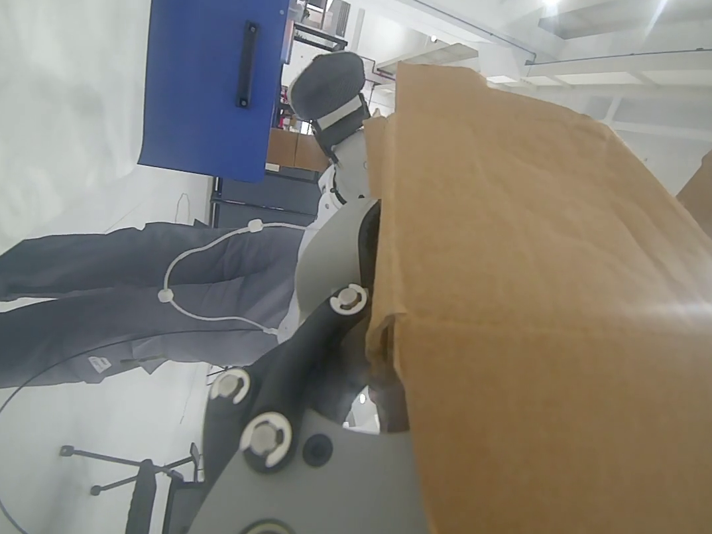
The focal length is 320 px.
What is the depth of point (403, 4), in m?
5.142
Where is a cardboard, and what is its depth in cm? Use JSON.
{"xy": [579, 351], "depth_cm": 6.1}
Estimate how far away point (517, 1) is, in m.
5.110
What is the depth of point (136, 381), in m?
2.262
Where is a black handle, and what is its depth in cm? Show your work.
Pixel: (250, 32)
Edges: (242, 107), (252, 22)
Apparent span = sqrt((252 - 242)**2 + (107 - 22)**2) = 86 px
Actual span ~ 13.9 cm
Distance = focal length * actual span / apparent span = 320 * 13.9 / 86 = 51.7 cm
